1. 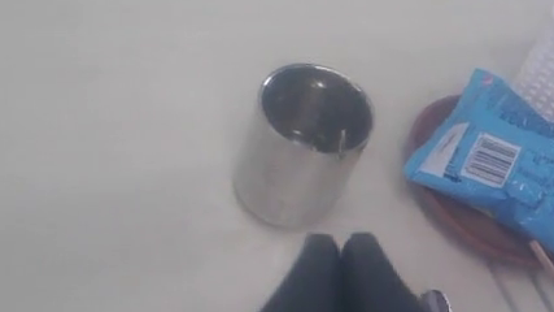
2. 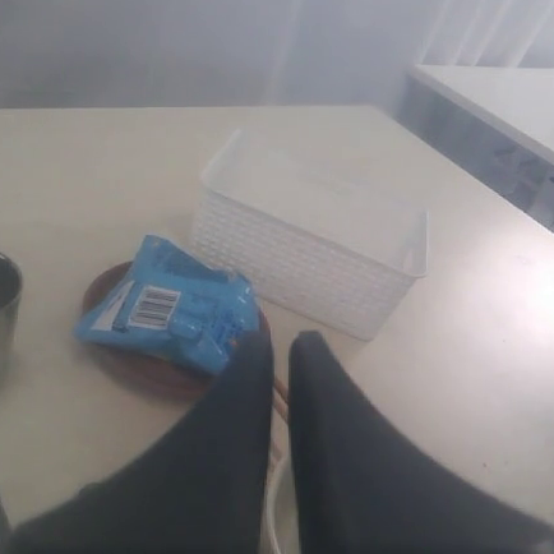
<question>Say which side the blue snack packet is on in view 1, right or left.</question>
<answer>Right</answer>
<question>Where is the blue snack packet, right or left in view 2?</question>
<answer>Left</answer>
